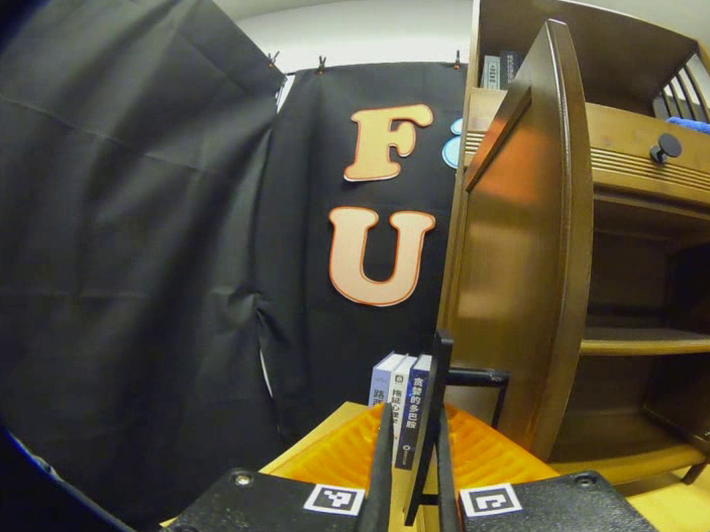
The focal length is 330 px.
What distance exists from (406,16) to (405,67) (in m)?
0.679

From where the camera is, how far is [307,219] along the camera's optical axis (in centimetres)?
104.6

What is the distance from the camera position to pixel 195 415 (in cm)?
78.7

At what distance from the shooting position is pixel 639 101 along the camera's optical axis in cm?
55.8

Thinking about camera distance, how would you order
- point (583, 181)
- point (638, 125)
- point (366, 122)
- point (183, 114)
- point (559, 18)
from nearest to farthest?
1. point (583, 181)
2. point (638, 125)
3. point (559, 18)
4. point (183, 114)
5. point (366, 122)

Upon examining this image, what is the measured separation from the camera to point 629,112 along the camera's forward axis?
29.3cm

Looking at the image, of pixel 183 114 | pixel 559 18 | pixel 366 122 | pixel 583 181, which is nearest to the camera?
pixel 583 181

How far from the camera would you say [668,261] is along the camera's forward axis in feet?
1.669

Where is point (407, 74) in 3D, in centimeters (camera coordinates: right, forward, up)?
(15.4, 96.0, 77.9)

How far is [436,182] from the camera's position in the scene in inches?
34.11

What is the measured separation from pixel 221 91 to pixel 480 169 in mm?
948

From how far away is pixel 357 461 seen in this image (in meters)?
0.088

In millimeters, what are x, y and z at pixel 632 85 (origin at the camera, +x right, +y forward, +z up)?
(756, 516, 586)

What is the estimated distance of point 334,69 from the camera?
3.563 feet

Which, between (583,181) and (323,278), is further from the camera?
(323,278)

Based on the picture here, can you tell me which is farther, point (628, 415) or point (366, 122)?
point (366, 122)

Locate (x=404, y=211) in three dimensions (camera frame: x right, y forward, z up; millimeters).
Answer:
(139, 900, 176)

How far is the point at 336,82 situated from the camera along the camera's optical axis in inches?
41.87

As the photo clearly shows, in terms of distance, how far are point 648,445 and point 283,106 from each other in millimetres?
1626

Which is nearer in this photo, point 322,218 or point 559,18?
point 559,18

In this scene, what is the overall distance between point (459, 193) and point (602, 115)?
0.863 feet

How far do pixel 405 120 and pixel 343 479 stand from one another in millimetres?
1042

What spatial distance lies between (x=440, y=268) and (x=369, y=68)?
906mm
